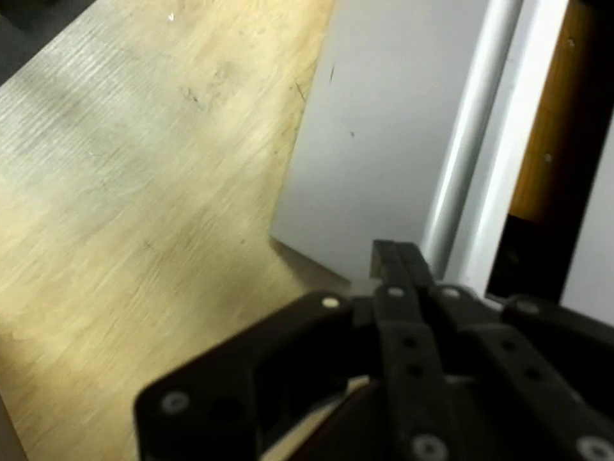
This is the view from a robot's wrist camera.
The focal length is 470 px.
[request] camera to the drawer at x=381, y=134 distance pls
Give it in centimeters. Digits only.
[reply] 31.6
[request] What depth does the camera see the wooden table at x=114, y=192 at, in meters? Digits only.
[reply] 0.472
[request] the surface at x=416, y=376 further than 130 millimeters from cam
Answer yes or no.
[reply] No
